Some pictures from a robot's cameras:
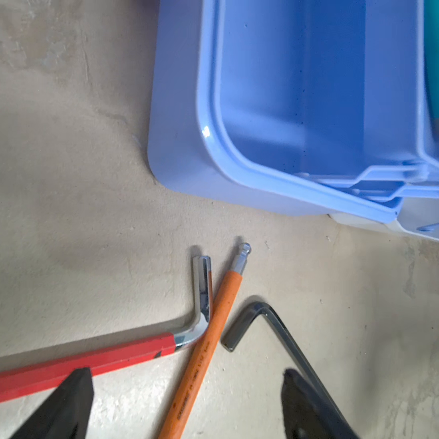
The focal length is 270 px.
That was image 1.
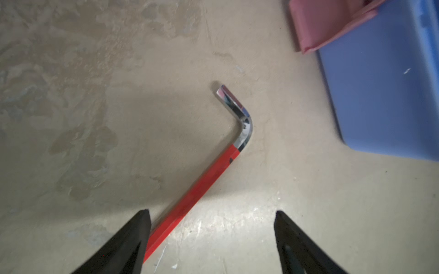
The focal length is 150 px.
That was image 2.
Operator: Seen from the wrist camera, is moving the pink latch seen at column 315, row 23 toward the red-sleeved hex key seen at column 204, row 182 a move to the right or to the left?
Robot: Left.
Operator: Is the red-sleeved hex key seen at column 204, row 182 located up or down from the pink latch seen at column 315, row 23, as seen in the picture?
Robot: Down.
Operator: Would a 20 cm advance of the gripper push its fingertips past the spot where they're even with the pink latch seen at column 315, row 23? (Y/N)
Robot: Y.
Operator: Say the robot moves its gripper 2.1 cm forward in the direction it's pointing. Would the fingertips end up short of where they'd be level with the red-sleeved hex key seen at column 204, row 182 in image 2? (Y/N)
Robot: Y.
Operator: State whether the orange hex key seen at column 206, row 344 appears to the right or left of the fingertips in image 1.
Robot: Right.
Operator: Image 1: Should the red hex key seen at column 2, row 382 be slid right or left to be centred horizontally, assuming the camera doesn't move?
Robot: Right.
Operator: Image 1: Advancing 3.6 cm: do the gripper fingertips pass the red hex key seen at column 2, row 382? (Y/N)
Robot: Y.
